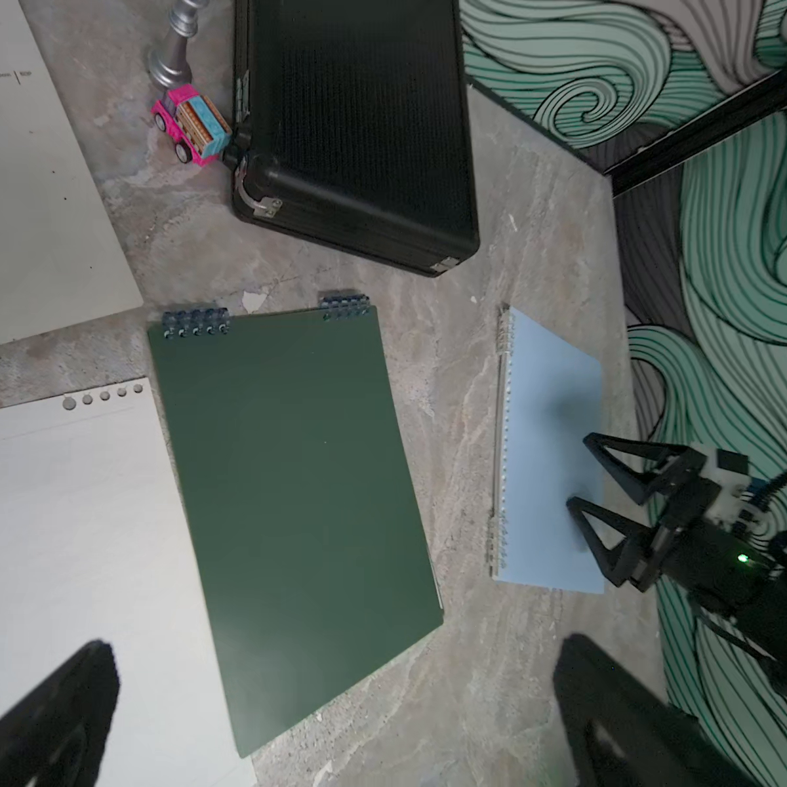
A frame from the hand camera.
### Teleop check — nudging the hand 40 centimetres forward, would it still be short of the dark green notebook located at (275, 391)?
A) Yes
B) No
B

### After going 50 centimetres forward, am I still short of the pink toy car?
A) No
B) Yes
A

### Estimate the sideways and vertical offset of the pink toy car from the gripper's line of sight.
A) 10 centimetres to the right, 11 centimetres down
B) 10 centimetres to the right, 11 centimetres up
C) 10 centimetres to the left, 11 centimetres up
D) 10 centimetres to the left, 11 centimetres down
C

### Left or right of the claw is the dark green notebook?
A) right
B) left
B

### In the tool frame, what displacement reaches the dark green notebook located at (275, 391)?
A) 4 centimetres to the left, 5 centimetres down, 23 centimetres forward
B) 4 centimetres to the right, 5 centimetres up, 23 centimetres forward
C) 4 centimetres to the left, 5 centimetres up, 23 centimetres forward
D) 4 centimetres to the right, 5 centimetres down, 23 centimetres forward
A

